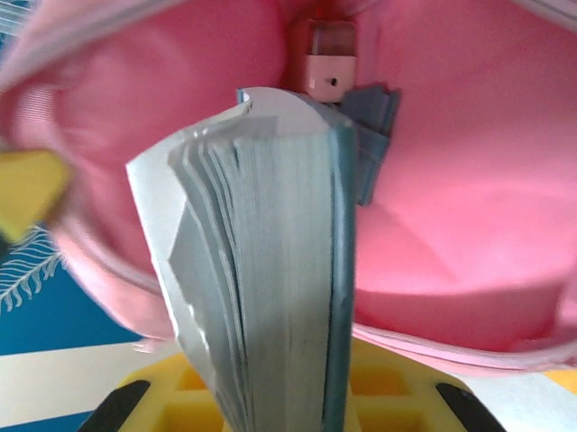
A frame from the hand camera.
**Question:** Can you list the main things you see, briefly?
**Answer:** Thick book or notebook, open pink bag, small pink item with a clear top, dark grey-blue item, yellow gripper parts

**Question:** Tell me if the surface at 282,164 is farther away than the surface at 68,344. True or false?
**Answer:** False.

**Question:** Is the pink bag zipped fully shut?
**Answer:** No, it is open and its inside is showing.

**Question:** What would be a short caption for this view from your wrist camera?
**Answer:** Gripper holding a thick book over an open pink bag

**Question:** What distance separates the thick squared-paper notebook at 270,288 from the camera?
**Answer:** Approximately 5.4 cm.

